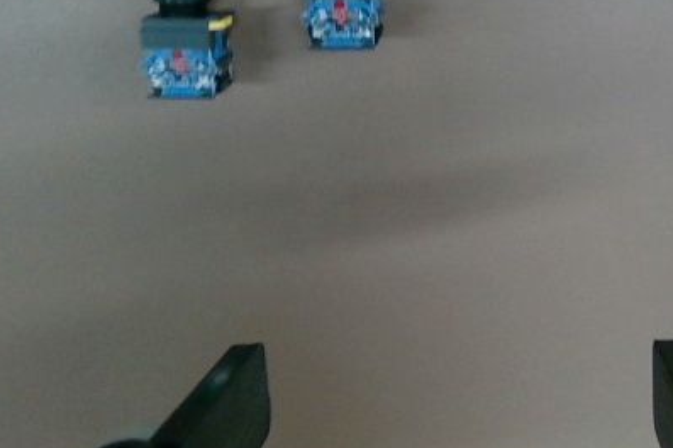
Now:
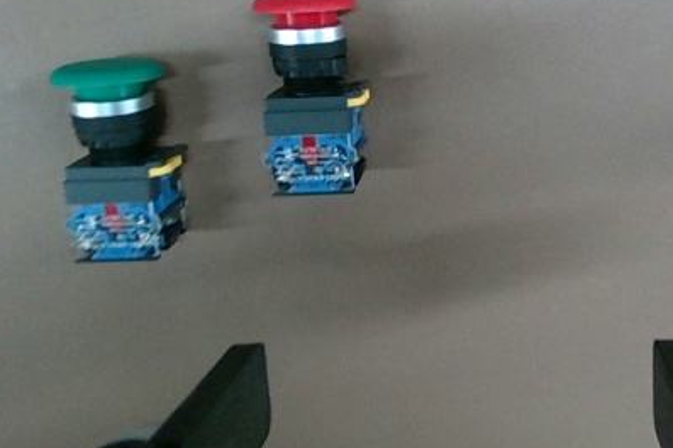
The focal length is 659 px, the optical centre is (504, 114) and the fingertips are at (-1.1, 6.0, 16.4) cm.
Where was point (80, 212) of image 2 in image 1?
[152, 56]
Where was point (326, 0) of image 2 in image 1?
out of view
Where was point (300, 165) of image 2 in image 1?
[332, 24]
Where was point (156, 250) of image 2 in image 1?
[212, 91]
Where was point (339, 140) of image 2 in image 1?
[364, 3]
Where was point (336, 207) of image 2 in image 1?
[358, 64]
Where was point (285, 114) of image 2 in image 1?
out of view
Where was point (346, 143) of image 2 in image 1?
[369, 7]
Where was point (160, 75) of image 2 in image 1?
out of view
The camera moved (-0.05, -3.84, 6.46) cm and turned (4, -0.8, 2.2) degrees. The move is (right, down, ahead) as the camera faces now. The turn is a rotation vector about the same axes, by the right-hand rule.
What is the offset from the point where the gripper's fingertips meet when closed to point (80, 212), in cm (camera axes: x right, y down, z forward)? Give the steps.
In image 1: (152, 56)
Lens distortion: small
With the camera's turn undone = (152, 56) rotated by (-4, 0.8, -2.2) degrees = (164, 116)
Parallax in y = 116 - 212 = -96 px
Pixels from centre = 116 - 114 = 2 px
Depth = (focal length * move down - pixels from centre * move ahead) / parallax = (659 * (-3.84) - 2 * 6.46) / (-96) = (-2530.56 - 12.92) / (-96) = -2543.48 / (-96) = 26.5 cm
Right of the camera ~ -17.3 cm
Down from the camera ~ 4.0 cm
From the fingertips = (right, down, depth) - fingertips = (-17.3, 4.0, 26.5) - (-1.1, 6.0, 16.4) = (-16.2, -2.0, 10.1) cm
Would the fingertips close on that exact spot? no
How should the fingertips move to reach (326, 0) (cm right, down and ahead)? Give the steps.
In image 1: out of view, so can't triangulate
Depth by eye ~ 25.0 cm
Right of the camera = (x - centre x) * depth / focal length = (326 - 504) * 25.0 / 659 = -6.8 cm
Down from the camera = (y - centre y) * depth / focal length = (0 - 114) * 25.0 / 659 = -4.3 cm
From the fingertips = (right, down, depth) - fingertips = (-6.8, -4.3, 25.0) - (-1.1, 6.0, 16.4) = (-5.7, -10.3, 8.6) cm
Would the fingertips close on that exact spot? no
